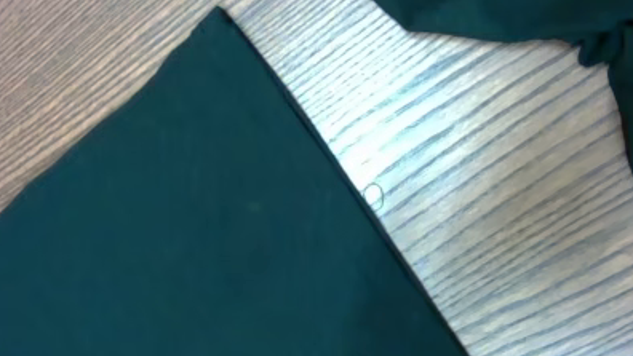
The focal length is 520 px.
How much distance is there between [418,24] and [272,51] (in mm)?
81

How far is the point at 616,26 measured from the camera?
0.763ft

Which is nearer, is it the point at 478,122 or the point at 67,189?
the point at 478,122

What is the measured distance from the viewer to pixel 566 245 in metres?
0.26

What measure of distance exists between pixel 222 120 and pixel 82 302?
0.501ft

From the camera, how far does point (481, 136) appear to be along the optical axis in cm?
26.7

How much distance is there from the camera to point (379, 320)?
0.28 metres

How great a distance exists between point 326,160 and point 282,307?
0.09 metres

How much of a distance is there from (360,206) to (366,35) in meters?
0.09

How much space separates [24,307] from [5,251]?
39 millimetres

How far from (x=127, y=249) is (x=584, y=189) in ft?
0.86

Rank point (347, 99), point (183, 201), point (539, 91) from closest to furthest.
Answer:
1. point (539, 91)
2. point (347, 99)
3. point (183, 201)

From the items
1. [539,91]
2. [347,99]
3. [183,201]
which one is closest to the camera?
[539,91]

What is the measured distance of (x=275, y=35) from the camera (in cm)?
29.1

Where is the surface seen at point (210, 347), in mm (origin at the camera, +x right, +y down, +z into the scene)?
(-65, 104, 311)

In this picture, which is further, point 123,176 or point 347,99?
point 123,176

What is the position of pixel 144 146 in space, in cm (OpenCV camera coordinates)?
(-10.2, -1.8, 31.4)

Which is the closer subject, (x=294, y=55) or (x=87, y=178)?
(x=294, y=55)

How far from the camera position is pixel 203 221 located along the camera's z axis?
1.008ft

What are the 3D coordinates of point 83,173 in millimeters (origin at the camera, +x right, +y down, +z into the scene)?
(-144, -2, 325)

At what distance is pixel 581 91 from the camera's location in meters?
0.26

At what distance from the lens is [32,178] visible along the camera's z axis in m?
0.34

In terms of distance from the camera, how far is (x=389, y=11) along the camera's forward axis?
0.27 metres
